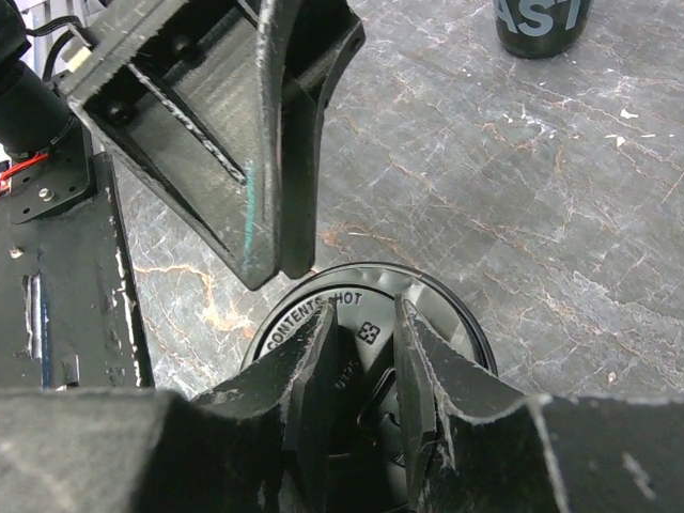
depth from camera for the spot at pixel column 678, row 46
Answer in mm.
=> around 316 millimeters
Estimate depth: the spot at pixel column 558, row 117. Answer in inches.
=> around 12.2 inches
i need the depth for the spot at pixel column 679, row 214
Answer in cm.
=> around 25.2 centimeters
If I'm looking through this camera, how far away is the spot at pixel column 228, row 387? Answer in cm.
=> around 8.1 centimeters
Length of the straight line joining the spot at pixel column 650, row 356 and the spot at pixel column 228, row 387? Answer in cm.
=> around 22.2 centimeters
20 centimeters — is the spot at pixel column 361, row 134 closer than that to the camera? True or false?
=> false
